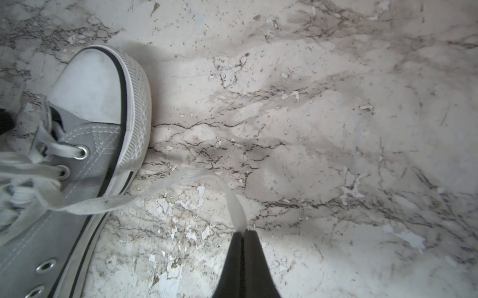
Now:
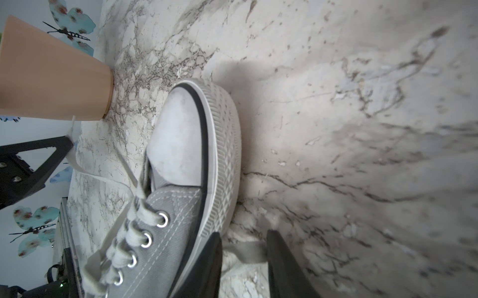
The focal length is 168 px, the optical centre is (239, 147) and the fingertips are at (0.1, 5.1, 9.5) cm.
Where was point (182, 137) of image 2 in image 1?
[102, 86]
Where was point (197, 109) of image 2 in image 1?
[116, 67]
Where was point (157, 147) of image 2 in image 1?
[69, 95]
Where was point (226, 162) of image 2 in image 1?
[141, 109]
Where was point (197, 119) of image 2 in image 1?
[116, 74]
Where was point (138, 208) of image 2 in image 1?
[45, 149]
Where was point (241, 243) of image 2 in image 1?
[153, 176]
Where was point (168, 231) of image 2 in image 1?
[88, 162]
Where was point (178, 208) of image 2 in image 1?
[98, 141]
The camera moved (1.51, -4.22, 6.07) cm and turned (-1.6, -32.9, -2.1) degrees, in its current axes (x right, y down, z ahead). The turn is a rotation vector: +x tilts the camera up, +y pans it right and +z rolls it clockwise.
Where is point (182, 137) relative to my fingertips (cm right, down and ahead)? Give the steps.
In image 1: (102, 86)
Lens distortion: small, but non-square pixels can throw off triangulation
Depth ≈ 9.3 cm
Right of the camera = (x − centre x) × depth ÷ focal length = (182 − 239) × 9.3 ÷ 168 = -3.2 cm
Down from the camera = (y − centre y) × depth ÷ focal length = (137 − 147) × 9.3 ÷ 168 = -0.6 cm
From the fingertips = (right, down, depth) − fingertips = (-3.2, -0.6, 9.3) − (0.1, 5.1, 9.5) = (-3.3, -5.7, -0.2) cm
Between the fingers? no
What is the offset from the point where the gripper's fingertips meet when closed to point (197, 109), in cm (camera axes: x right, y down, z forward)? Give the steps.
In image 1: (116, 67)
Lens distortion: small
Without the rotation = (116, 67) rotated by (1.6, 32.9, 2.1) degrees = (231, 75)
Disparity in x = 231 − 197 = 34 px
Pixels from centre = 231 − 239 = -8 px
Depth = (focal length × move right − pixels from centre × move ahead) ÷ disparity = (168 × 1.51 − (-8) × 6.07) ÷ 34 = (253.68 − (-48.56)) ÷ 34 = 302.24 ÷ 34 = 8.9 cm
Right of the camera = (x − centre x) × depth ÷ focal length = (197 − 239) × 8.9 ÷ 168 = -2.2 cm
Down from the camera = (y − centre y) × depth ÷ focal length = (109 − 147) × 8.9 ÷ 168 = -2.0 cm
From the fingertips = (right, down, depth) − fingertips = (-2.2, -2.0, 8.9) − (0.1, 5.1, 9.5) = (-2.3, -7.1, -0.6) cm
Between the fingers? no
